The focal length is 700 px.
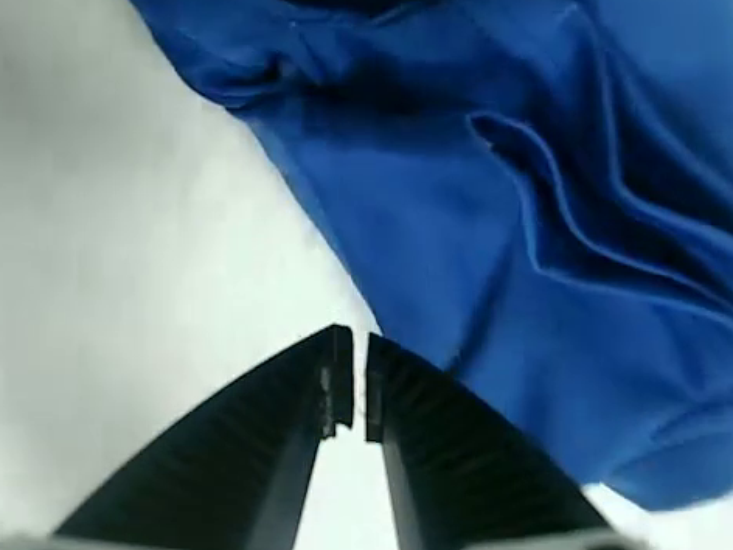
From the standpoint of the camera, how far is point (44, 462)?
0.236m

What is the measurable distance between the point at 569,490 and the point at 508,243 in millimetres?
96

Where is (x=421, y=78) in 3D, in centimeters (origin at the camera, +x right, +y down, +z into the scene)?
(1.3, -4.5, 16.0)

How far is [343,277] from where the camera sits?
191mm

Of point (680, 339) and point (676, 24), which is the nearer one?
point (676, 24)

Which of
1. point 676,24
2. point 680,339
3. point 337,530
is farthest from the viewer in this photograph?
point 337,530

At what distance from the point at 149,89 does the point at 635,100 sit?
0.374 feet

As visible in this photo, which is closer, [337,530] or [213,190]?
[213,190]

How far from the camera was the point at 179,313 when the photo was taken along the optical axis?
0.202m

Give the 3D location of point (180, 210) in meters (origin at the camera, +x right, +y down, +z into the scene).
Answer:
(-0.049, -0.017, 0.185)

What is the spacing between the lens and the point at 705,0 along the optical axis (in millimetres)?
148

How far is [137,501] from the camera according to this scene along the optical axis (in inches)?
3.51

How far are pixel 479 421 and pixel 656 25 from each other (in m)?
0.101

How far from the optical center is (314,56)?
16.0 centimetres

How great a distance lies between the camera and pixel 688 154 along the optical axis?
16.1 centimetres

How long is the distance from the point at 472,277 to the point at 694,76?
7.1cm

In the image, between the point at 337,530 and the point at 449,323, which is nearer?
the point at 449,323

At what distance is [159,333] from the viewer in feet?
0.675

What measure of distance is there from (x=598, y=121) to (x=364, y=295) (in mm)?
74

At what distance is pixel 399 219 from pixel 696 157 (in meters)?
0.072

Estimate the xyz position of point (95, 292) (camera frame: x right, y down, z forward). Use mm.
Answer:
(-76, 5, 200)

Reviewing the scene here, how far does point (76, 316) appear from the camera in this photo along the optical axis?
0.673 feet

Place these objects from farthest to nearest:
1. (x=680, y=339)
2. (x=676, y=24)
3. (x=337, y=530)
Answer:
(x=337, y=530) > (x=680, y=339) > (x=676, y=24)
